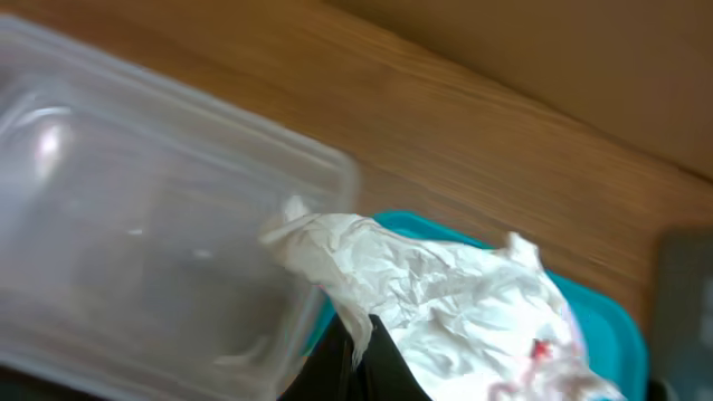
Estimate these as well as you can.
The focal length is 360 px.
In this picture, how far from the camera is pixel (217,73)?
37.4 centimetres

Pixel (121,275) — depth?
30.0 centimetres

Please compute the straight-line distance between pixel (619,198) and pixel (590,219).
5.2 centimetres

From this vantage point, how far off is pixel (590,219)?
39.7 centimetres

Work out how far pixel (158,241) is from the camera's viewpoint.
31.3 centimetres

